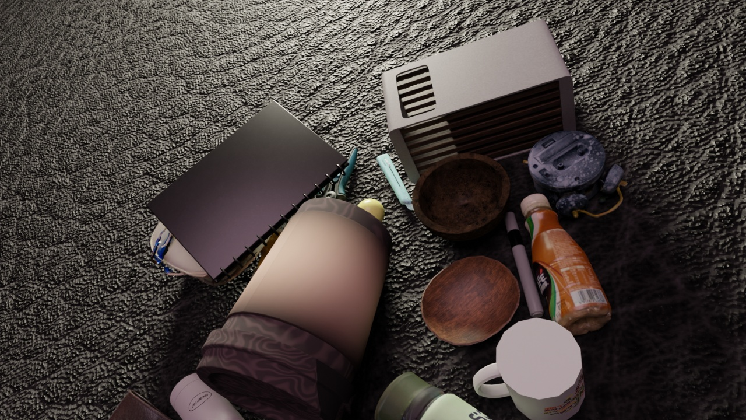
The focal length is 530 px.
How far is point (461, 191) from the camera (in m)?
0.650
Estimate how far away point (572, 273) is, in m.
0.564
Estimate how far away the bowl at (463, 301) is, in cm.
61.7
